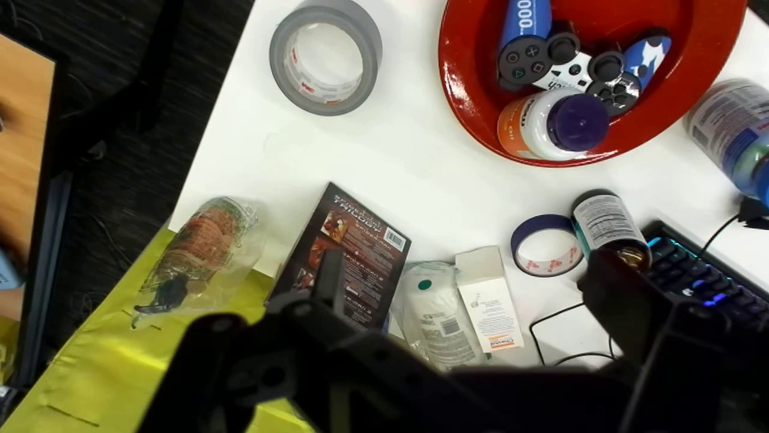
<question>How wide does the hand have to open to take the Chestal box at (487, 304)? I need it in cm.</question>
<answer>Something like 6.1 cm.</answer>
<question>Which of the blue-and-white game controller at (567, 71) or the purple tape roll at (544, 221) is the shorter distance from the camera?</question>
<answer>The blue-and-white game controller, it seems.</answer>
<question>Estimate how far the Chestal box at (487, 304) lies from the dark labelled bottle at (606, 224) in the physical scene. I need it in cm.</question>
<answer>Just about 17.8 cm.</answer>
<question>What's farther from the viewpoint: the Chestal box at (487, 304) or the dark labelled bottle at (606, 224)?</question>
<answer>That would be the Chestal box.</answer>
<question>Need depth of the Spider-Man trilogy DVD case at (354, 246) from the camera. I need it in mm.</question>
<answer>Depth: 535 mm.</answer>
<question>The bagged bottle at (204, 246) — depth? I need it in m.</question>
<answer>Close to 0.513 m.</answer>
